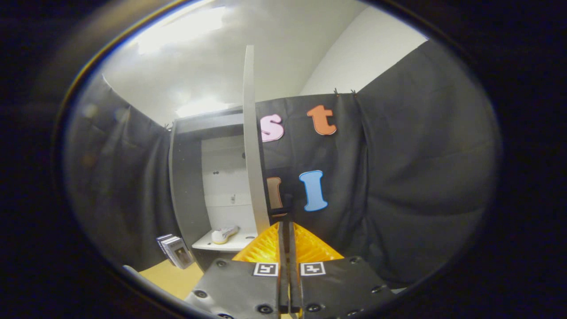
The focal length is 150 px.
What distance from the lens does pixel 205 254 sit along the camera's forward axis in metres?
0.493

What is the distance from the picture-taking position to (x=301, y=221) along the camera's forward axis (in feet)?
3.035

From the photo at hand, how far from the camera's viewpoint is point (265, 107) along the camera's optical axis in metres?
1.040

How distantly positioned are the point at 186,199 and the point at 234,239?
0.955 feet

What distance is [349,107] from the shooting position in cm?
93.7

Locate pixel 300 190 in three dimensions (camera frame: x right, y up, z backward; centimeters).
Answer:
(8.8, -19.2, -94.1)

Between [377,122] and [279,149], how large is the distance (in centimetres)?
69.1

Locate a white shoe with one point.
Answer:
[224,234]

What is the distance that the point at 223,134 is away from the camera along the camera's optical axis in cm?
68.8

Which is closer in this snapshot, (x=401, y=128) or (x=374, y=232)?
(x=401, y=128)

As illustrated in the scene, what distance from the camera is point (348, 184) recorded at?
2.855ft

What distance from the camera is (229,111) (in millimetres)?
515

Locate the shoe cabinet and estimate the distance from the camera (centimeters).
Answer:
(188,186), 54.4 centimeters

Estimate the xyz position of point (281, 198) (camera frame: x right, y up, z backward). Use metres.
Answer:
(-0.038, -0.257, -0.949)

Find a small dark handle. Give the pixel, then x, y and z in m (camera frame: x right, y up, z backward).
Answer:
[285, 204], at (-0.015, -0.305, -0.941)

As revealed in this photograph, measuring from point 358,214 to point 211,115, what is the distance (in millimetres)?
1069

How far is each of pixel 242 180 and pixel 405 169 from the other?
889 mm

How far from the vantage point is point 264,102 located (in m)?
1.056

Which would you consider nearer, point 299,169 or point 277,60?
point 299,169

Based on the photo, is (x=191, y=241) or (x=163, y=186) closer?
(x=191, y=241)
